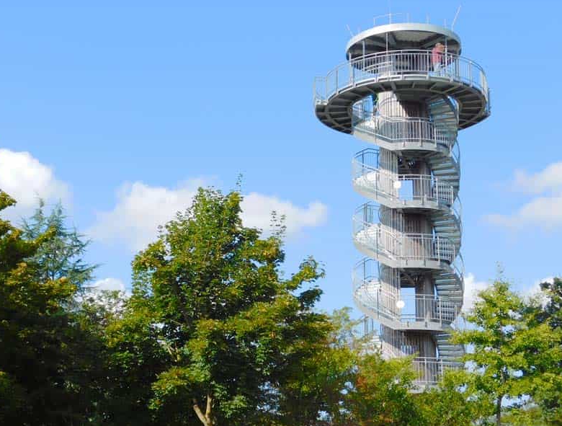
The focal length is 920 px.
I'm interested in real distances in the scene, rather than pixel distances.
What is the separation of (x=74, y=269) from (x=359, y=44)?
17439 mm

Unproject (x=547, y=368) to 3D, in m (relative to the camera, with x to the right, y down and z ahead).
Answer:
(9.37, 5.46, 32.33)

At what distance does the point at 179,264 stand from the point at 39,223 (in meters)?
19.2

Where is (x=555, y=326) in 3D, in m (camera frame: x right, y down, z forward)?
(14.94, 6.20, 50.18)

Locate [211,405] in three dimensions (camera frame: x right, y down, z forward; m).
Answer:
(-2.02, 5.60, 26.69)

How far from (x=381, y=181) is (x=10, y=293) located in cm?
2012

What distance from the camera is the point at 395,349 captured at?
41007 millimetres

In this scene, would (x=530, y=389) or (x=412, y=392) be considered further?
(x=412, y=392)

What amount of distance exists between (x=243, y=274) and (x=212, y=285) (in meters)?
0.97

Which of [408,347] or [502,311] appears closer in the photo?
[502,311]

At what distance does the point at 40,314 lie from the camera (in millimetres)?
29704

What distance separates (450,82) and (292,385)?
58.0 feet

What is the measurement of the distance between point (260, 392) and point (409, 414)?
6325 millimetres

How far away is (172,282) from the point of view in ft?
89.1

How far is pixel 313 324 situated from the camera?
28.1 metres

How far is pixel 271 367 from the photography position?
27.0 m

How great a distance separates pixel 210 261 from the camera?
27410 mm

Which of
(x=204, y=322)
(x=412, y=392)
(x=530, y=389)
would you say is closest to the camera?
(x=204, y=322)

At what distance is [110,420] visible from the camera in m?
28.7

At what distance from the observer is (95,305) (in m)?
37.7

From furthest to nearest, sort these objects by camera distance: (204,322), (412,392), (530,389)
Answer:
1. (412,392)
2. (530,389)
3. (204,322)

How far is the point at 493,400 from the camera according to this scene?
32.1 m

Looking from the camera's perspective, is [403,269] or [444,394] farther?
[403,269]
